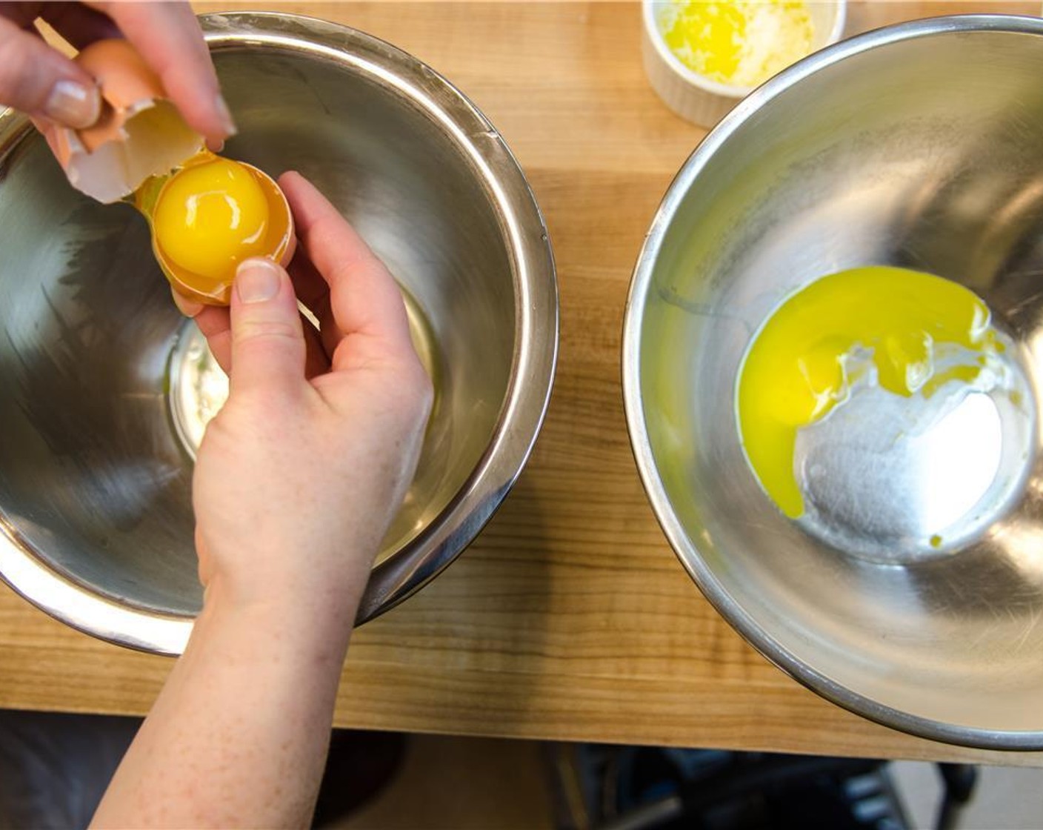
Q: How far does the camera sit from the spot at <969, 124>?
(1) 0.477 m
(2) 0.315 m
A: 1
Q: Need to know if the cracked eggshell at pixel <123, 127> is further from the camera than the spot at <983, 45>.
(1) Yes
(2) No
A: 2
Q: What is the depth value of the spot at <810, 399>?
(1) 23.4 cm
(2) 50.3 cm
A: 2
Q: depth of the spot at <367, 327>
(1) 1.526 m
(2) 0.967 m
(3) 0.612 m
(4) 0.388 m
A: 4
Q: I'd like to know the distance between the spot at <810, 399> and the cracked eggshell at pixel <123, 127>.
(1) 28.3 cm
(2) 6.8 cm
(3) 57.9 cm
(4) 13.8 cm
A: 1
